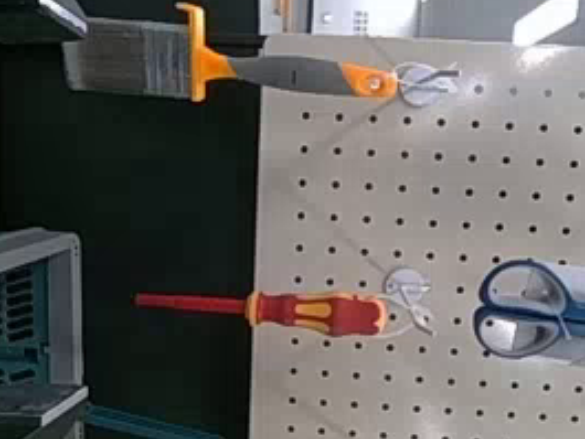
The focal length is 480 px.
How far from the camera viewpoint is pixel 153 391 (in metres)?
0.48

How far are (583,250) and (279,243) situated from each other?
0.877ft

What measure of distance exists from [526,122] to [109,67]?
33.1cm

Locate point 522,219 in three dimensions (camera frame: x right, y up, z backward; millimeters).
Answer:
(200, 0, -405)

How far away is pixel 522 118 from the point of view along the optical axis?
0.39 m

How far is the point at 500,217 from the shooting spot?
0.41 m

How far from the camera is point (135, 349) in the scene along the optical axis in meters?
0.47

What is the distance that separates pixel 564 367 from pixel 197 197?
1.208 feet

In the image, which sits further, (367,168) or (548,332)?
(367,168)

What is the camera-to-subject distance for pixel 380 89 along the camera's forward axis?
0.33 m

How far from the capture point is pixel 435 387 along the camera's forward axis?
434mm

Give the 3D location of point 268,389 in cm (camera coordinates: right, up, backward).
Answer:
(-2.2, -15.9, -45.0)

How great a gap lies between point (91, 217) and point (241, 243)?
0.14 m

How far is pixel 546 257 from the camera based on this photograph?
0.41 meters

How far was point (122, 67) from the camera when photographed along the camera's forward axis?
13.26 inches

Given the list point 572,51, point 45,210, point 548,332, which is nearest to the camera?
point 548,332

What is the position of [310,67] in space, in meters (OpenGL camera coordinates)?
(0.012, 0.104, -0.326)

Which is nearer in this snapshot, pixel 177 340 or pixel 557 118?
pixel 557 118

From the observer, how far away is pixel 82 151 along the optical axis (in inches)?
17.73

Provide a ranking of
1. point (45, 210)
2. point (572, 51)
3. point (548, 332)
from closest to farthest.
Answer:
1. point (548, 332)
2. point (572, 51)
3. point (45, 210)

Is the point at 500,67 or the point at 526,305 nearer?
the point at 526,305

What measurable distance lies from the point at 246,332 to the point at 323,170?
0.17 meters

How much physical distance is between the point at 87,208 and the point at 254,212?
0.517 ft
